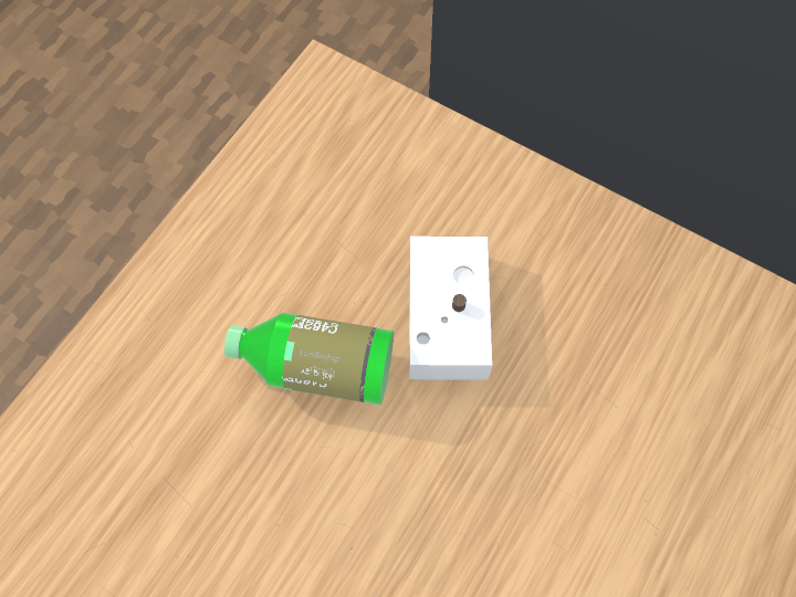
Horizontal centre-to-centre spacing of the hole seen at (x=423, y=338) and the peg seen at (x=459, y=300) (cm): 4.6 cm
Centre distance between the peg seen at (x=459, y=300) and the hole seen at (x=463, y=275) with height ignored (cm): 3.2 cm
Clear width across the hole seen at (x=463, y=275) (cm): 2.0 cm
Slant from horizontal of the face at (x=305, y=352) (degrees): 15°
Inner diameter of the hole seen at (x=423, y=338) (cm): 1.2 cm
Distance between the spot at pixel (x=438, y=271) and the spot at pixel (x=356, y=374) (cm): 13.3 cm
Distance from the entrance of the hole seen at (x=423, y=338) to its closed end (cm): 1.0 cm
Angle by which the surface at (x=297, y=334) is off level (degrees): 10°
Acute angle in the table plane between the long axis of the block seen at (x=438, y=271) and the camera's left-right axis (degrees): 89°
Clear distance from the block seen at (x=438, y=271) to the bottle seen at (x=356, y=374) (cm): 1.5 cm
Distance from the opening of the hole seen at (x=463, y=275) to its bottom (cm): 0.4 cm
